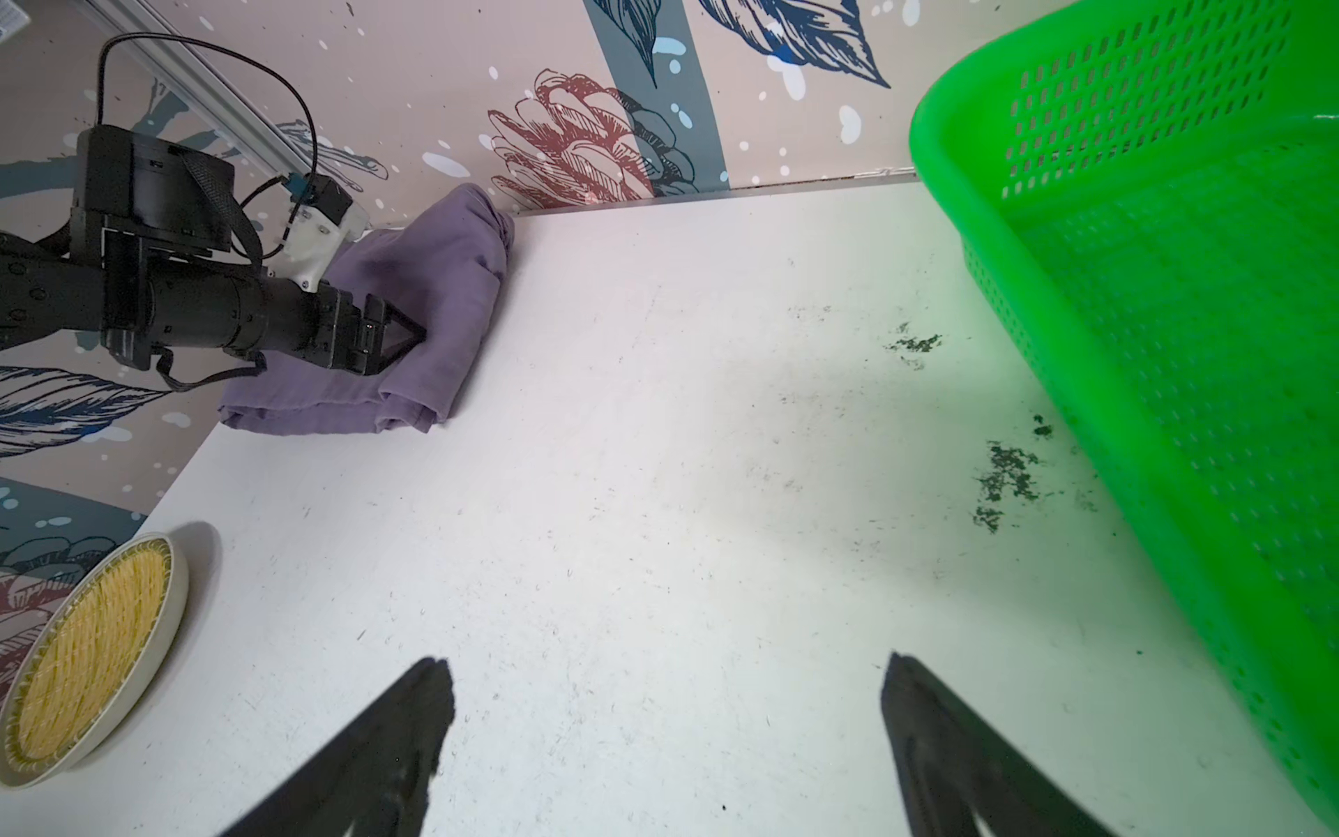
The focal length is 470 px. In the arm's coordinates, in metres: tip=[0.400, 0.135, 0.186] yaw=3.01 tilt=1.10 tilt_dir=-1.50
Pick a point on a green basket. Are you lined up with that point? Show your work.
Green basket: pixel (1160, 86)
Going straight down, the gripper lands at: (795, 726)
Offset right in the picture ≈ 0.245 m
Offset up in the picture ≈ 0.274 m
Picture right, in the arm's axes = (cos(yaw), sin(yaw)) = (cos(3.01), sin(3.01)) = (-0.991, 0.131)
Picture up, in the arm's axes = (-sin(yaw), cos(yaw)) = (-0.131, -0.991)
Move = offset right × picture right + offset up × picture up = 0.245 × (-0.991, 0.131) + 0.274 × (-0.131, -0.991) = (-0.279, -0.239) m
Target = tip + move = (0.400, 0.135) + (-0.279, -0.239) = (0.121, -0.104) m
Distance to move = √((-0.279)² + (-0.239)²) = 0.367 m
Lined up (within 0.02 m)? 0.367 ≥ 0.02, so no
